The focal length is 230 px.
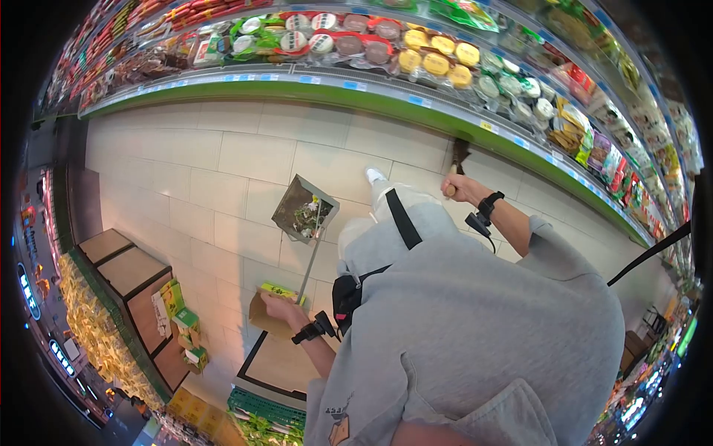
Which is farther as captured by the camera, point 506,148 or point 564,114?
point 506,148

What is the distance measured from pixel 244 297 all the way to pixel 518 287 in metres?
2.035

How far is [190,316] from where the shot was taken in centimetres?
177.8

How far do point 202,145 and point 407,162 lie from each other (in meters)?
1.581

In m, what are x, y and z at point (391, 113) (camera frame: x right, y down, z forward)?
(0.166, -0.617, 1.151)

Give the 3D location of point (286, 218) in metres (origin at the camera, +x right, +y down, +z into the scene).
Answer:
(-0.375, -0.034, 1.092)

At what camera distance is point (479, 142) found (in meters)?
1.164

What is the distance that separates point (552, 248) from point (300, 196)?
0.999 metres

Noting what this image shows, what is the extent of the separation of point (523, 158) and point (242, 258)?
2.077m

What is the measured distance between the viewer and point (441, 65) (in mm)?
671

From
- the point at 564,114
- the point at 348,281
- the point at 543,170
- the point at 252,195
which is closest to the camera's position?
the point at 348,281

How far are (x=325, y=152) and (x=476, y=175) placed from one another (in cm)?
95.9

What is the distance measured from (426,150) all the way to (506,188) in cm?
61.3

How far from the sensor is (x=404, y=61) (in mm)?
692

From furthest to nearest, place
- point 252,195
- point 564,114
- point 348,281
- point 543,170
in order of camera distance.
point 252,195 > point 543,170 > point 564,114 > point 348,281

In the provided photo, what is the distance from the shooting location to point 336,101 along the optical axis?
114.7cm

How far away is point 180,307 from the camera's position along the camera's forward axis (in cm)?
182.6

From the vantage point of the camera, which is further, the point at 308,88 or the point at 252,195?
the point at 252,195

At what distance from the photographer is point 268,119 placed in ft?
4.297

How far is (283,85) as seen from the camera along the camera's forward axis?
1.140 metres

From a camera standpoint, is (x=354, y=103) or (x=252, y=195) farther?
(x=252, y=195)

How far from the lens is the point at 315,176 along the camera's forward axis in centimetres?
140.1

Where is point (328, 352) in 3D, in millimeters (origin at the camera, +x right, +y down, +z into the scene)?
(-76, 283, 453)
